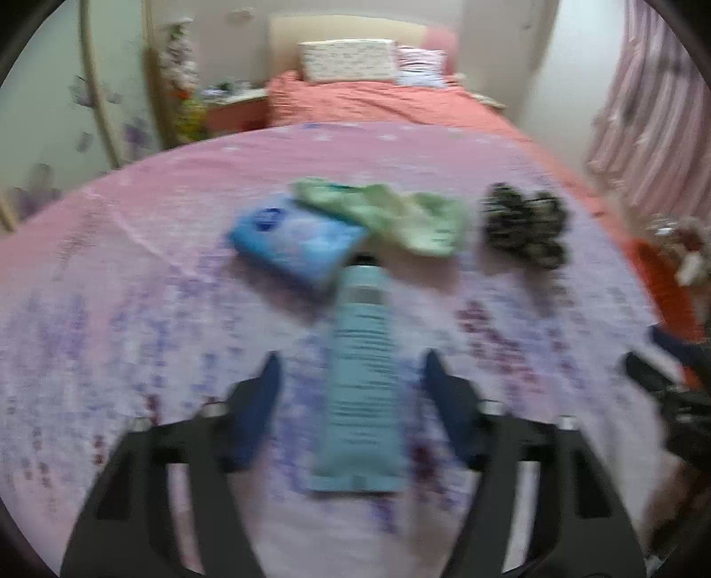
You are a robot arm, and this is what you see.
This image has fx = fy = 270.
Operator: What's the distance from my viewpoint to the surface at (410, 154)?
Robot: 26.6 centimeters.
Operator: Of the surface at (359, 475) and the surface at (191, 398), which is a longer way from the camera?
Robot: The surface at (191, 398).
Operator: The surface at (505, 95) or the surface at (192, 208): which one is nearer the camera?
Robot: The surface at (192, 208).
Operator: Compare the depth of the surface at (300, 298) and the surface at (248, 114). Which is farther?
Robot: The surface at (248, 114).
